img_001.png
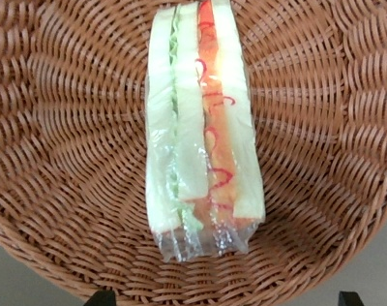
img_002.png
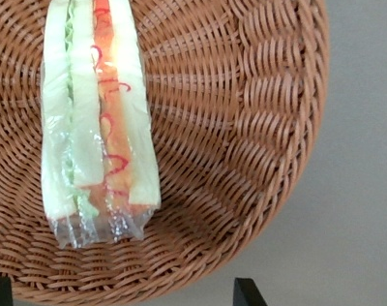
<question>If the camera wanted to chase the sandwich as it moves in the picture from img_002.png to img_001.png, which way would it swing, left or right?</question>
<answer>right</answer>
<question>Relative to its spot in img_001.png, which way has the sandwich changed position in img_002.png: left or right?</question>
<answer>left</answer>
